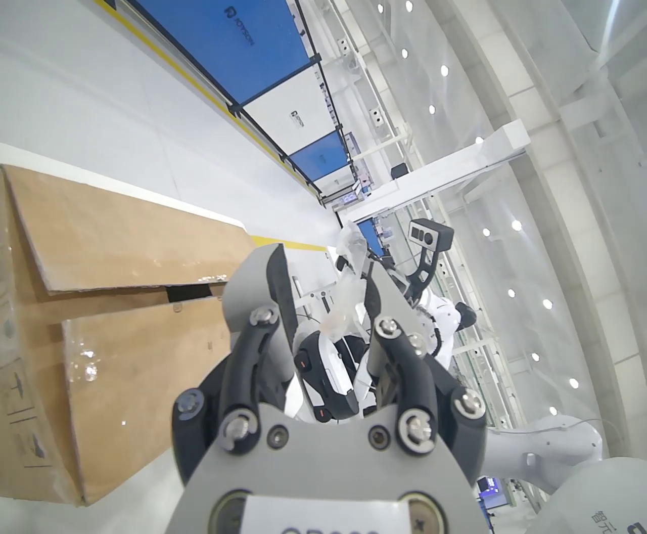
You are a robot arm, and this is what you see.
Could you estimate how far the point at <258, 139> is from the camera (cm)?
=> 308.4 cm
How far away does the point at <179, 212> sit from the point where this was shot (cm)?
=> 29.8 cm
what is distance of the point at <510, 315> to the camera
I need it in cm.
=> 642.8 cm
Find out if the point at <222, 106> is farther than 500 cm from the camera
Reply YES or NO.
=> NO
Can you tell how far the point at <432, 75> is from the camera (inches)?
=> 217.6 in
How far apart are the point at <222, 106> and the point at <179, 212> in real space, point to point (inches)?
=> 109.3 in
